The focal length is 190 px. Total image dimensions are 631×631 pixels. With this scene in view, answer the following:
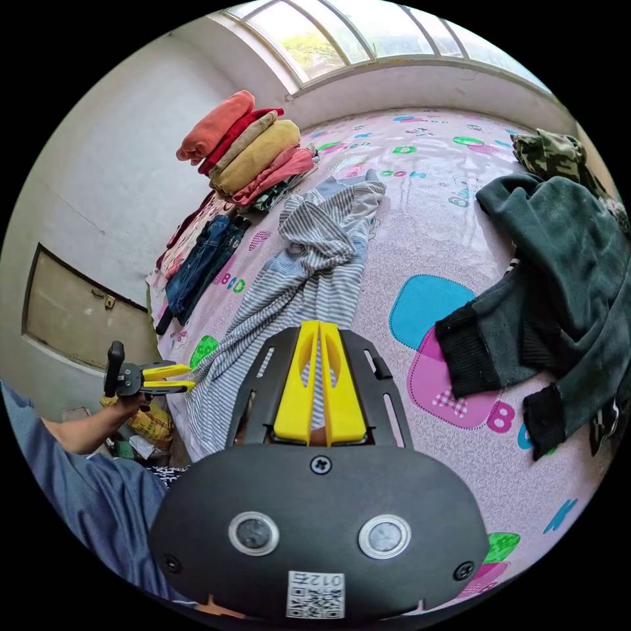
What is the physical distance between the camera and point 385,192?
0.41 metres

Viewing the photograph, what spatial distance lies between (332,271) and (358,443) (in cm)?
32.3

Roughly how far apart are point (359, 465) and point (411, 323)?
0.26m

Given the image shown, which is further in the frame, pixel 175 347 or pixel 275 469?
pixel 175 347

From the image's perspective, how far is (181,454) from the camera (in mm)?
1307

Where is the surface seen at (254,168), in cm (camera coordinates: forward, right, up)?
(52.4, -23.2, 56.3)

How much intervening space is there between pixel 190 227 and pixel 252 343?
1432 mm

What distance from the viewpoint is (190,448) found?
0.34m

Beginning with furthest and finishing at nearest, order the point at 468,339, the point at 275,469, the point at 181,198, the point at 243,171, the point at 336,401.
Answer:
the point at 181,198, the point at 243,171, the point at 468,339, the point at 336,401, the point at 275,469

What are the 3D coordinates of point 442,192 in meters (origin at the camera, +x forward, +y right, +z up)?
(0.327, 0.310, 0.316)

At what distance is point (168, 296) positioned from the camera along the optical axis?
2.056 ft

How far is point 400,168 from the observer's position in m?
0.43

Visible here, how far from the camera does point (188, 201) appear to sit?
4.393ft

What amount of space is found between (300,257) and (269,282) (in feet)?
0.28

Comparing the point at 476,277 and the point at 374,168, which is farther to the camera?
the point at 374,168

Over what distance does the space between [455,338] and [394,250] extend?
199 mm

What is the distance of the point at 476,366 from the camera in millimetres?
191

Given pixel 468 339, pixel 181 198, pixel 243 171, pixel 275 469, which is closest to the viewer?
pixel 275 469

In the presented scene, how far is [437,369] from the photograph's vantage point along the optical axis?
0.22m

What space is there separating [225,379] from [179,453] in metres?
2.01

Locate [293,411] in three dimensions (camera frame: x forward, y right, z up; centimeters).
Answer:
(6.5, -0.9, -3.4)

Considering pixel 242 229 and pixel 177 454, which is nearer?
pixel 242 229

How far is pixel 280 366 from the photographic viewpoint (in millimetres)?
83
